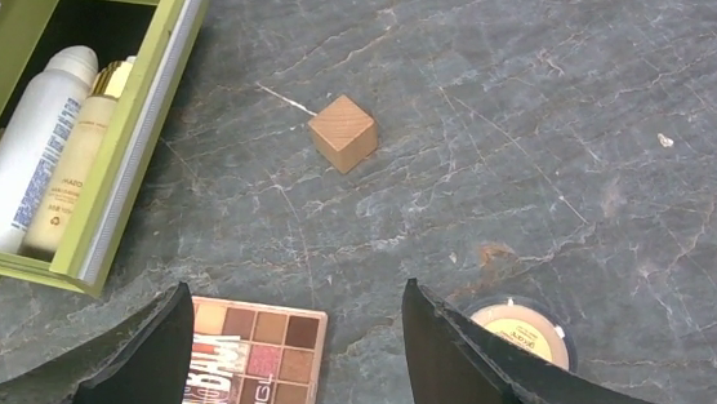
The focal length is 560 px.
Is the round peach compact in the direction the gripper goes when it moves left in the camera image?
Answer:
no
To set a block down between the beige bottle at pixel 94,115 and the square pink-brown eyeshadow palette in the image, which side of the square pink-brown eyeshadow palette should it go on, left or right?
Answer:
left
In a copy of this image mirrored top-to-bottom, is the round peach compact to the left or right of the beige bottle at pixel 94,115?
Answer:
right
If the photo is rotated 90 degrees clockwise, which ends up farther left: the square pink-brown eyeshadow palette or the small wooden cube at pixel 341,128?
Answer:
the square pink-brown eyeshadow palette
